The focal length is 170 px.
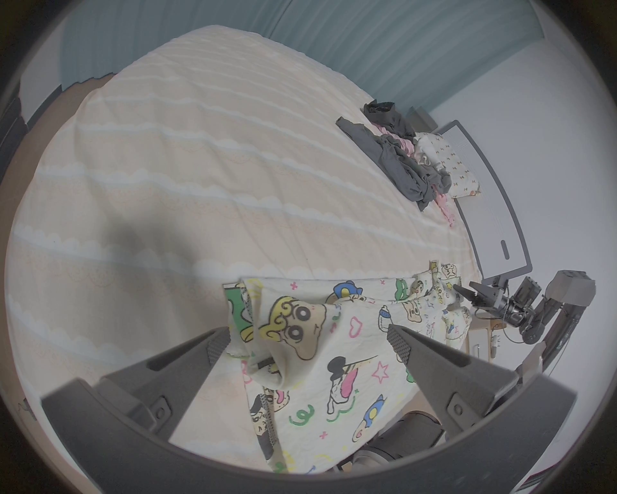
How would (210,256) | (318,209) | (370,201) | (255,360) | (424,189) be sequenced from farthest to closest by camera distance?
(424,189) > (370,201) > (318,209) > (210,256) > (255,360)

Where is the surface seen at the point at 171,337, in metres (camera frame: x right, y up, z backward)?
(-0.100, -0.066, -0.092)

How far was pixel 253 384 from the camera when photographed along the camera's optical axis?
0.359 ft

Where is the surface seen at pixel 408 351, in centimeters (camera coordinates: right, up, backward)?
(4.9, -5.0, -6.5)

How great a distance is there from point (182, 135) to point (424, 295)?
1.430ft

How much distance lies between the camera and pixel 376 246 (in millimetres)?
253

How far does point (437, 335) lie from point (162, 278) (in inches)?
16.55

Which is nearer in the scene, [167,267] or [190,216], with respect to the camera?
[167,267]

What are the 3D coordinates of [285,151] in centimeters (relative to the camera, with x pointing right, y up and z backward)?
(-3.1, 13.7, -21.9)

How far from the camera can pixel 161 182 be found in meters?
0.121

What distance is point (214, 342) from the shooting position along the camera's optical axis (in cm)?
7.5

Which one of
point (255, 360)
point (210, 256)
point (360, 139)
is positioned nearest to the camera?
point (255, 360)

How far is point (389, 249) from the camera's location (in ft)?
0.894

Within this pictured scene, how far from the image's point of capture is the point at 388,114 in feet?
1.524

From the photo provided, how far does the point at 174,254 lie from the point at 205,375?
0.314 feet

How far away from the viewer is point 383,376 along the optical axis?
0.146 meters

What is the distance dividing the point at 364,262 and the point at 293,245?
0.109 m

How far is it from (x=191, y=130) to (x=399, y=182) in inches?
17.51

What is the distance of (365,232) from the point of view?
0.250 m

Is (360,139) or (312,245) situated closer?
(312,245)

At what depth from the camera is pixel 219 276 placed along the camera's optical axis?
128 millimetres

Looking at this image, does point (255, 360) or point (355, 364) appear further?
point (355, 364)

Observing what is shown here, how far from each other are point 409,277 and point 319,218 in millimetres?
212
